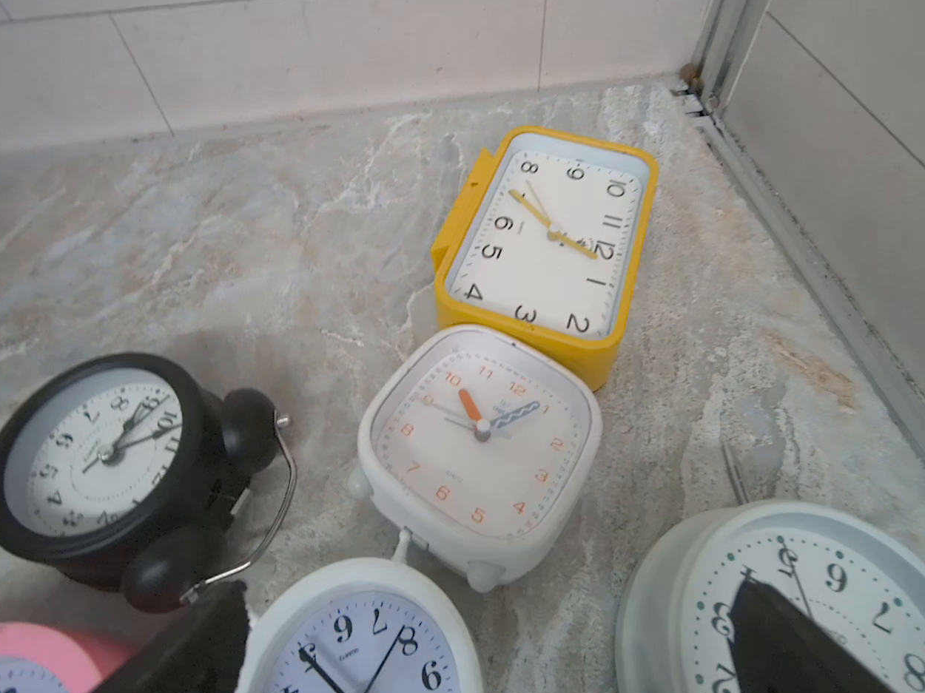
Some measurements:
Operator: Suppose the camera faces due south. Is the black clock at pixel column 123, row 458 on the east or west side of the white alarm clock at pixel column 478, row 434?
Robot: east
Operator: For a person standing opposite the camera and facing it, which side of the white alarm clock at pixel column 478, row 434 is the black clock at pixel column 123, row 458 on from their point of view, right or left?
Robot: right
